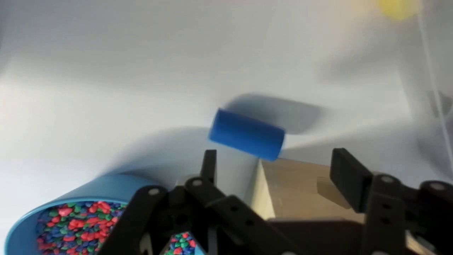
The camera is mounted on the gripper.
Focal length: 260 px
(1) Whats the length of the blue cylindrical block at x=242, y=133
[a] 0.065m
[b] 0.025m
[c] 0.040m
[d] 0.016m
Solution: a
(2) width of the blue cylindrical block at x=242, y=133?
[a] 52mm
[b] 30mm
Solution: b
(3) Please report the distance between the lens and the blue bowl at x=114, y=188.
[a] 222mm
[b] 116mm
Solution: a
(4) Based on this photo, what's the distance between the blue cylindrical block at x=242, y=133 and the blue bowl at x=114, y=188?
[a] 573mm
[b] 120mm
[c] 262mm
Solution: b
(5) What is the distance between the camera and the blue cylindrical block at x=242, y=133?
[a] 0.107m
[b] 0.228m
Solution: b
